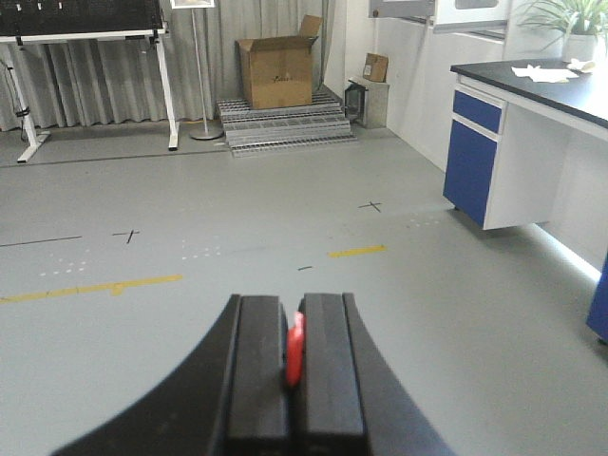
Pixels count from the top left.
Q: Roughly how far is the spot at pixel <259, 340> from the spot at pixel <122, 394> in the actual scene in feet?
A: 5.0 ft
Q: From this vantage point, how far off is the spot at pixel <188, 161> in feet?
A: 10.3 ft
Q: Estimate the camera's range to the spot at pixel <423, 165>. (in feet)
A: 9.8 ft
Q: Estimate the distance between the camera and the spot at pixel <163, 253>. (in feet)
A: 7.0 ft
Q: Please report the distance between the lens and the spot at pixel <323, 251>. (in feet)
A: 6.9 ft
Q: What's the distance to the spot at pixel <122, 394> from the camera position in feet?
A: 4.7 ft
Q: Report the depth value at the spot at pixel <244, 260>. (in feet)
A: 6.7 ft
